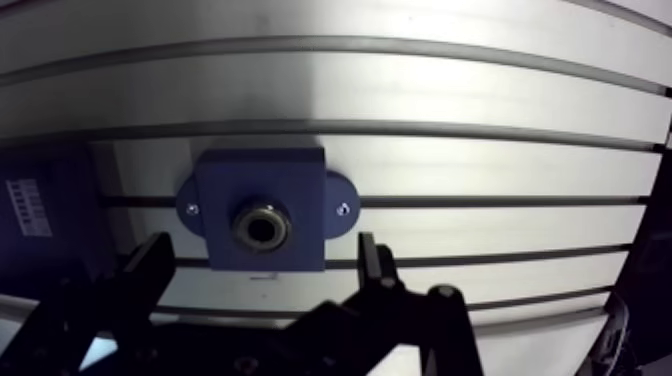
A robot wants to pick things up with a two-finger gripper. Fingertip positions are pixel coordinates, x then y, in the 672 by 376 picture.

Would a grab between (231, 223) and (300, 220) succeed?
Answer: No

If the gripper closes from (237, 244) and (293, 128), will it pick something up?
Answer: No

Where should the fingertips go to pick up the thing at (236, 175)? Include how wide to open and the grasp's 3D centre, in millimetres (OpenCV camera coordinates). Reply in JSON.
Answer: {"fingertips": [[196, 206], [335, 206]], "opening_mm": 90, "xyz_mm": [-43, 5, 239]}

